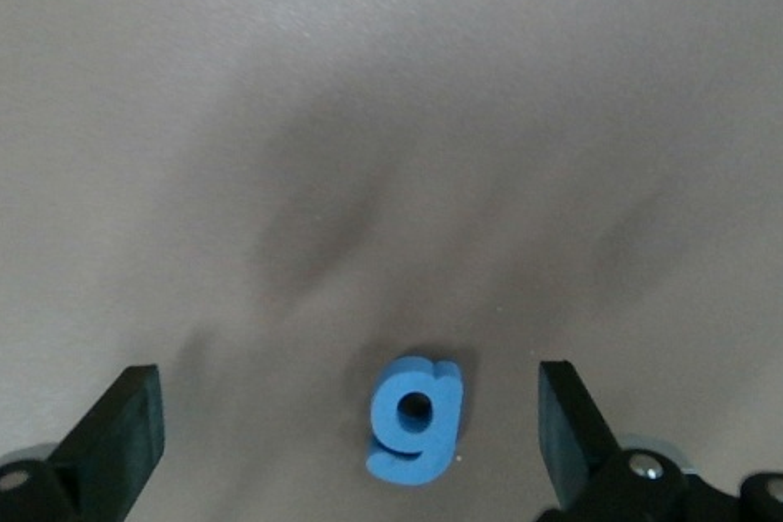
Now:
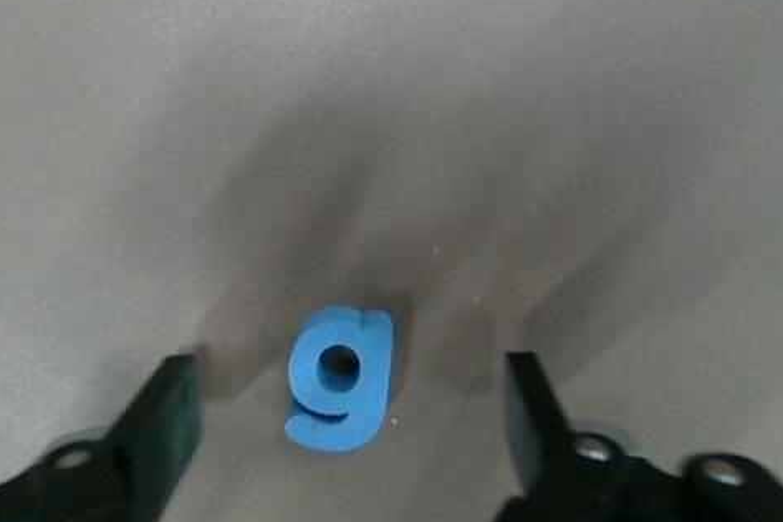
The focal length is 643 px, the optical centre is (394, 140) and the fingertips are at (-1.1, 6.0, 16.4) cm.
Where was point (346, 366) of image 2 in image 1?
[421, 411]
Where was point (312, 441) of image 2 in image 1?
[389, 475]
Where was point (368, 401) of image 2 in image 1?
[439, 441]
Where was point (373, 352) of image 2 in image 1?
[445, 398]
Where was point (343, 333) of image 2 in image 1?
[419, 382]
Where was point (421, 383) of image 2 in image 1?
[483, 425]
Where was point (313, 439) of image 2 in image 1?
[391, 474]
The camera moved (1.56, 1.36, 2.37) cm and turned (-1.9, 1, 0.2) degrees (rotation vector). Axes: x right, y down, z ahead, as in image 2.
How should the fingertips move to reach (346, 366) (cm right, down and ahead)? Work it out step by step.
Same point in image 1: (421, 411)
Lens distortion: small
With the camera's turn undone = (421, 411) rotated by (1.9, -1, -0.2) degrees = (410, 386)
Shift in x = 410 - 346 = 64 px
Pixels from centre = 410 - 394 = 16 px
Depth = (focal length × move right - pixels from centre × move ahead) / shift = (643 × 1.56 - 16 × 2.37) / 64 = (1003.08 - 37.92) / 64 = 965.16 / 64 = 15.1 cm
Right of the camera = (x - centre x) × depth / focal length = (346 - 394) × 15.1 / 643 = -1.1 cm
Down from the camera = (y - centre y) × depth / focal length = (366 - 140) × 15.1 / 643 = 5.3 cm
Offset = (right, down, depth) - fingertips = (-1.1, 5.3, 15.1) - (-1.1, 6.0, 16.4) = (0.0, -0.7, -1.3) cm
Would closing now pinch that exact spot? yes
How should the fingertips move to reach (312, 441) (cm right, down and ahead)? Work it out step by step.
Same point in image 1: (389, 475)
Lens distortion: small
With the camera's turn undone = (389, 475) rotated by (1.9, -1, -0.2) degrees = (379, 448)
Shift in x = 379 - 312 = 67 px
Pixels from centre = 379 - 394 = -15 px
Depth = (focal length × move right - pixels from centre × move ahead) / shift = (643 × 1.56 - (-15) × 2.37) / 67 = (1003.08 - (-35.55)) / 67 = 1038.63 / 67 = 15.5 cm
Right of the camera = (x - centre x) × depth / focal length = (312 - 394) × 15.5 / 643 = -2.0 cm
Down from the camera = (y - centre y) × depth / focal length = (441 - 140) × 15.5 / 643 = 7.3 cm
Offset = (right, down, depth) - fingertips = (-2.0, 7.3, 15.5) - (-1.1, 6.0, 16.4) = (-0.9, 1.3, -0.9) cm
Would closing now pinch that exact spot? maybe
